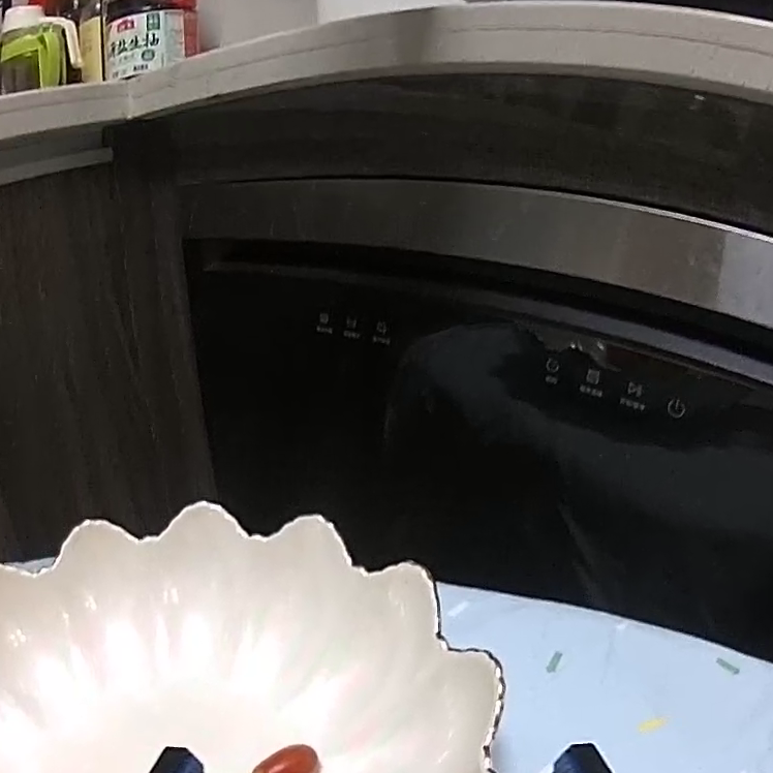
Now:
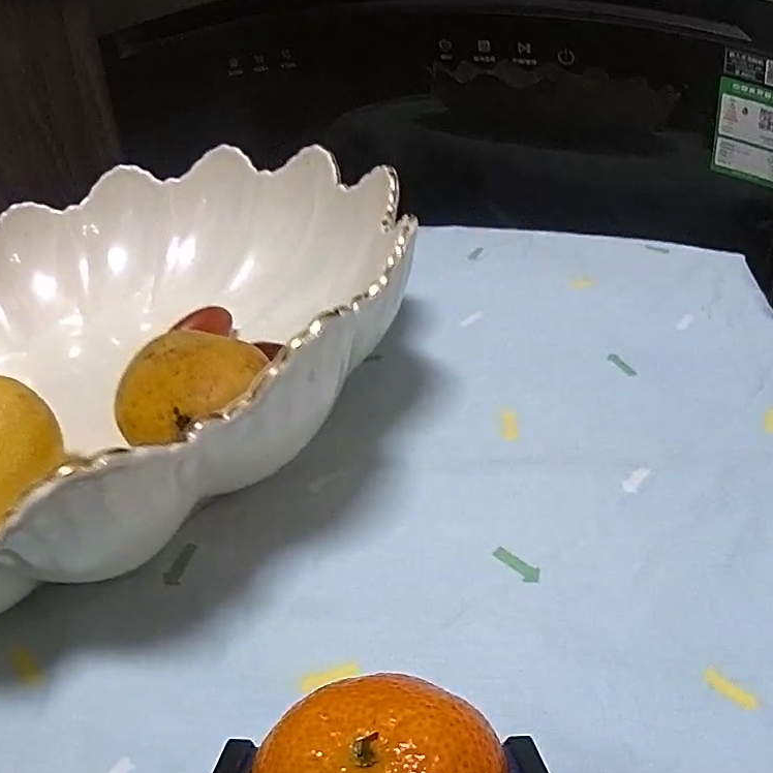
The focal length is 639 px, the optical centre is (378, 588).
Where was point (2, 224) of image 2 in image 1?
[74, 541]
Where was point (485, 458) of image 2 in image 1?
out of view
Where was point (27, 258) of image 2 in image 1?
[102, 605]
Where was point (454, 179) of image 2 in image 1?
[536, 505]
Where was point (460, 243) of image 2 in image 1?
[541, 638]
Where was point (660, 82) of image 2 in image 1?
[767, 453]
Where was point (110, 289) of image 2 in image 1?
[188, 655]
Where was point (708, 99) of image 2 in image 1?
out of view
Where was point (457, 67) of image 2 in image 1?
[560, 393]
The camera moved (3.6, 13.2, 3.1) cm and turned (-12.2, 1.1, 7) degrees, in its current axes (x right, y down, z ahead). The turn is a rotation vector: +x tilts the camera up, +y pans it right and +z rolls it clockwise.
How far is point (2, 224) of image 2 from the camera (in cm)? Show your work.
Same point in image 1: (74, 541)
Lens distortion: too large to triangulate
Depth ≈ 26.0 cm
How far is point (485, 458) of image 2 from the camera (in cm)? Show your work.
Same point in image 1: out of view, so can't triangulate
Depth ≈ 19.9 cm
